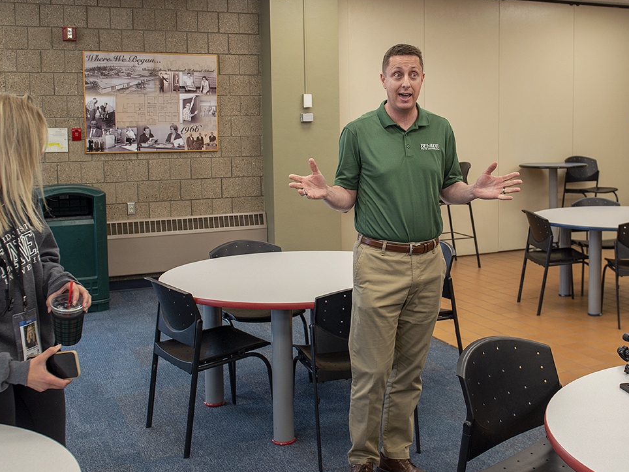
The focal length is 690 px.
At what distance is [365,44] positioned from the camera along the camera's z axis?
7.75m

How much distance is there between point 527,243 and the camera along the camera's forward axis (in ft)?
19.4

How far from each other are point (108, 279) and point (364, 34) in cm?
382

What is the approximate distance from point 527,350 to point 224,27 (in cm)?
584

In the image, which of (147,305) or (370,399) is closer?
(370,399)

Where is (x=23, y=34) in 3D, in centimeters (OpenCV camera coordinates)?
(-267, -185, 653)

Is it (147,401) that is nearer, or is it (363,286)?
(363,286)

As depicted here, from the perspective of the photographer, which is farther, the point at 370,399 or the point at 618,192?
the point at 618,192

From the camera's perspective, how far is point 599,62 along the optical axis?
9.11 meters

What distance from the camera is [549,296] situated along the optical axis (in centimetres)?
635

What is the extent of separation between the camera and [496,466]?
2.18 meters

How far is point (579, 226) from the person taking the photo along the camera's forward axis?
5.34 m

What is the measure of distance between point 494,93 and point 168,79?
3.98 metres

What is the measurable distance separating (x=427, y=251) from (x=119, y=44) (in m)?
5.08

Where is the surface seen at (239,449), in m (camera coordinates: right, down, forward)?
(-0.36, 1.03, 3.39)

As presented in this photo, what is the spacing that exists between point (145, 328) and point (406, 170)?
11.8 feet

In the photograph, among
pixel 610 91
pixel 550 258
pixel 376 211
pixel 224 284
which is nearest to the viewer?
pixel 376 211

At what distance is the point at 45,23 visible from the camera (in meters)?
6.58

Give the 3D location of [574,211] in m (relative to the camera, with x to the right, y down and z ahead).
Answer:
(2.38, -0.22, 6.17)

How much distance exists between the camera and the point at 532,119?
28.8ft

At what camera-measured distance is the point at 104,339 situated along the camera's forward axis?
17.7 ft

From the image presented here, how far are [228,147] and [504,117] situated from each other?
141 inches

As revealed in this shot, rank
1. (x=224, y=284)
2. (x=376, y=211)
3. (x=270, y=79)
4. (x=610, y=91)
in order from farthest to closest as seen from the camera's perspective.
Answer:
(x=610, y=91)
(x=270, y=79)
(x=224, y=284)
(x=376, y=211)
